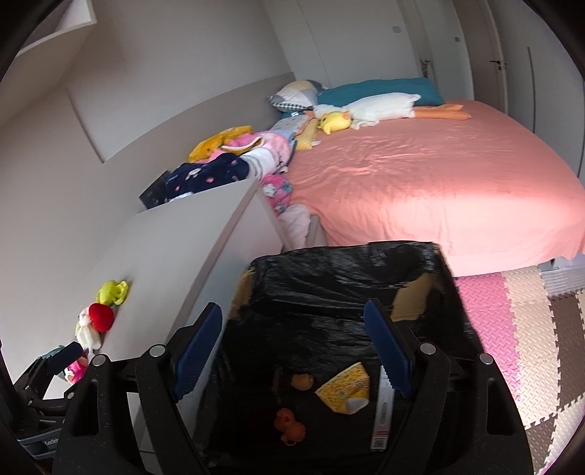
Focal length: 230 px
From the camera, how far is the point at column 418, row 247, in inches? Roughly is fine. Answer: It's 11in away.
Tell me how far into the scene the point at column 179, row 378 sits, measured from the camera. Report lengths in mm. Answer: Estimated at 62mm.
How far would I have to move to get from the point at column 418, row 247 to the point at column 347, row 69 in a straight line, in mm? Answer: About 2815mm, straight-line.
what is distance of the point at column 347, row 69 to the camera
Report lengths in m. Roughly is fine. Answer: Estimated at 2.04m.
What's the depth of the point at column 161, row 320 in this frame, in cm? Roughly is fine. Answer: Somewhere near 24cm.
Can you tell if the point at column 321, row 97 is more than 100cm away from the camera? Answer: Yes
